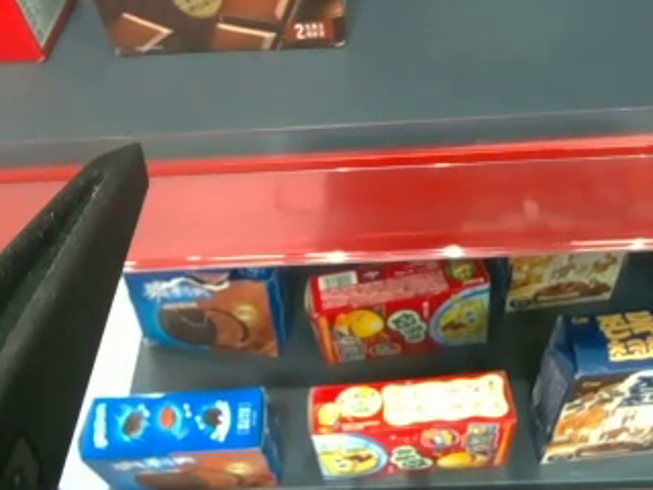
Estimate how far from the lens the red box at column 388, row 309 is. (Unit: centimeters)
about 52.5 centimeters
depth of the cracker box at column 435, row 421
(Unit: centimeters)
about 45.8 centimeters
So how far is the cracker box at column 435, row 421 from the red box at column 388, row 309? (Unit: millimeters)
about 99 millimeters
